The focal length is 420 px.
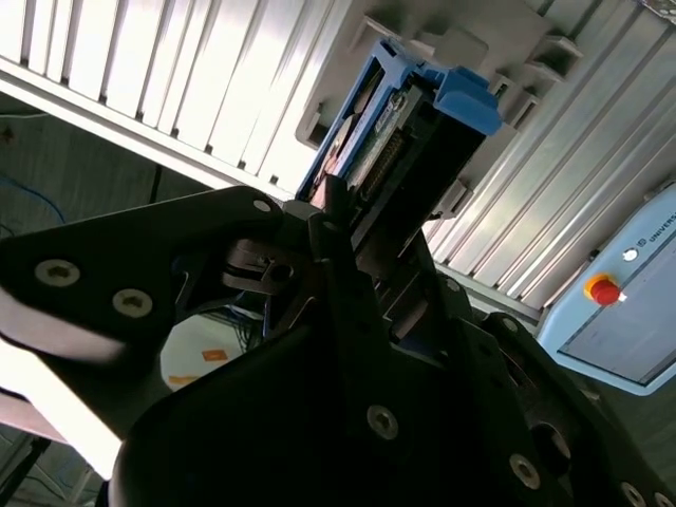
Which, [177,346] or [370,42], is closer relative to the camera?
[370,42]

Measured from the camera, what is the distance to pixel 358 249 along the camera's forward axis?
13.0 centimetres

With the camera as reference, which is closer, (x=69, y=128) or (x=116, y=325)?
(x=116, y=325)

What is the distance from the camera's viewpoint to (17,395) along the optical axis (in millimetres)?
79

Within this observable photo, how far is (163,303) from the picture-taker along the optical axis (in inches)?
2.81

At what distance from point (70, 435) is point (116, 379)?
1.3cm

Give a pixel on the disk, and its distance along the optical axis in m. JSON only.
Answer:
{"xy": [396, 127], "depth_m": 0.132}

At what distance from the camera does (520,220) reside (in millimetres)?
497

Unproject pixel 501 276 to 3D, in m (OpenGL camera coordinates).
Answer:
(0.212, -0.032, -0.538)

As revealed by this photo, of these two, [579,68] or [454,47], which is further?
[579,68]

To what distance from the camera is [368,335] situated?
8.2cm

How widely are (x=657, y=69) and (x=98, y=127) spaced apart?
1.908ft

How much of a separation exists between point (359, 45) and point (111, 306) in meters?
0.390

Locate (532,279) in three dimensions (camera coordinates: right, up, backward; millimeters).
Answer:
(254, -37, -540)

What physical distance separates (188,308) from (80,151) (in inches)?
58.58

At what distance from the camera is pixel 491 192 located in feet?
1.576

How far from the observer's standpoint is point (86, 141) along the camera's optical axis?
1301 millimetres

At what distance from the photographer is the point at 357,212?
132 mm
